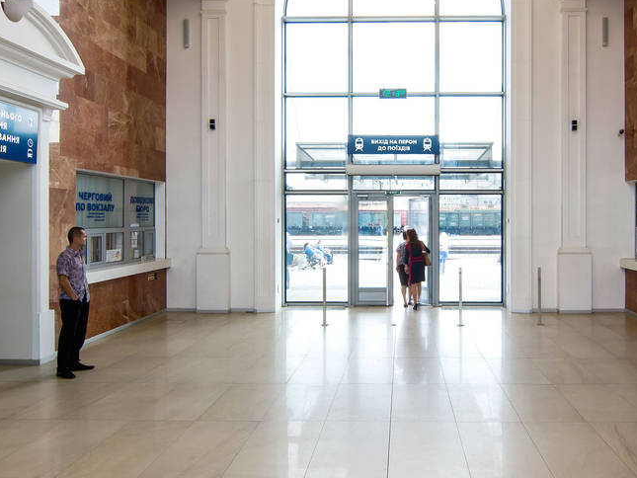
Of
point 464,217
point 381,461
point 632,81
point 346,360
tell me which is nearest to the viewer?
point 381,461

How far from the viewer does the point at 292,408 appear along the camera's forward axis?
581 centimetres

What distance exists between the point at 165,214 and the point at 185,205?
0.39 metres

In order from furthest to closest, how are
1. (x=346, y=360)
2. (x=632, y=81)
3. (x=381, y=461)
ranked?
(x=632, y=81), (x=346, y=360), (x=381, y=461)

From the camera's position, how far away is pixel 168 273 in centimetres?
1198

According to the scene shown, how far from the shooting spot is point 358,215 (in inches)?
491

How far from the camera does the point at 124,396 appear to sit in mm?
6422

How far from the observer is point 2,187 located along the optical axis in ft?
25.6

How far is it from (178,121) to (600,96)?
7.91 m

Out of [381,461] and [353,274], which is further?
[353,274]

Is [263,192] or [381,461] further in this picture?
[263,192]

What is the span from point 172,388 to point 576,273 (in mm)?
7522

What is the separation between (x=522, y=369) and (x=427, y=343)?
1.84 metres

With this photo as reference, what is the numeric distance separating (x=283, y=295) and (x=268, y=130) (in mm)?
3341

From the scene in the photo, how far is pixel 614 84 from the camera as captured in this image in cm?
1067

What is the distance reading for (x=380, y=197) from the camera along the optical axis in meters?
12.4

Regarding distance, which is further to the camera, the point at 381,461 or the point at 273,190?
the point at 273,190

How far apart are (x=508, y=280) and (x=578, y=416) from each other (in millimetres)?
6676

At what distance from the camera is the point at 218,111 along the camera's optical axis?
1164cm

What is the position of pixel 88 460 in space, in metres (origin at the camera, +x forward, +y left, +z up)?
(4.74, 1.62, -1.57)

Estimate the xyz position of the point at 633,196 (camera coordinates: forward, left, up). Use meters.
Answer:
(10.57, -5.72, 0.77)

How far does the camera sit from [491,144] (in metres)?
12.0

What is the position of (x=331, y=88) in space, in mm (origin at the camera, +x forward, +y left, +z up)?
(12444, -276, 3083)
